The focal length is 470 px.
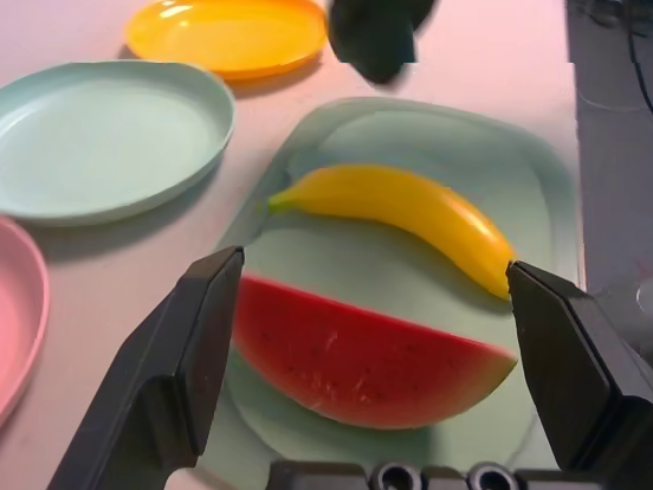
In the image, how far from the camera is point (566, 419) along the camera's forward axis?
9.1cm

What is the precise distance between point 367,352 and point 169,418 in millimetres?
99

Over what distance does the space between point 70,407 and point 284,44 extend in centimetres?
37.5

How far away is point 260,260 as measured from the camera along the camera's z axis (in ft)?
0.945

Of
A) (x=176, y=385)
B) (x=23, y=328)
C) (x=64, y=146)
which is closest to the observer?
(x=176, y=385)

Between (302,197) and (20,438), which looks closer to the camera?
(20,438)

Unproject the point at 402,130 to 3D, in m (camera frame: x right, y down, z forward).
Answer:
(0.063, -0.094, 0.383)

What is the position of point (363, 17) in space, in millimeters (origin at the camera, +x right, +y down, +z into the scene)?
(23, -138, 282)

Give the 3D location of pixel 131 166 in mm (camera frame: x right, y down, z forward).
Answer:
(-140, -57, 339)

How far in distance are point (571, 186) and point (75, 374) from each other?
1.100 feet

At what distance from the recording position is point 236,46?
0.462m

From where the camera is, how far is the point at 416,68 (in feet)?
1.488

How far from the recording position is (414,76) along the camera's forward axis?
443 mm

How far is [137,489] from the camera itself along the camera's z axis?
7.5cm

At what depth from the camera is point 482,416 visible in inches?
8.65

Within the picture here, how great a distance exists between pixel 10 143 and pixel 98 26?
8.17 inches

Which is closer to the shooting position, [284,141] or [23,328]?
[23,328]

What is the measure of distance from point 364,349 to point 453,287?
0.118 meters

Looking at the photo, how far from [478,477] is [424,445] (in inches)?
6.51

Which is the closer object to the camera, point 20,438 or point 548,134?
point 20,438

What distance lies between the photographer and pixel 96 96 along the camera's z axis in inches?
15.38

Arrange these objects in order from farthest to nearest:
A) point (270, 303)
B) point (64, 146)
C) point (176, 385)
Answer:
point (64, 146), point (270, 303), point (176, 385)

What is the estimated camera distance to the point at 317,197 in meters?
0.295
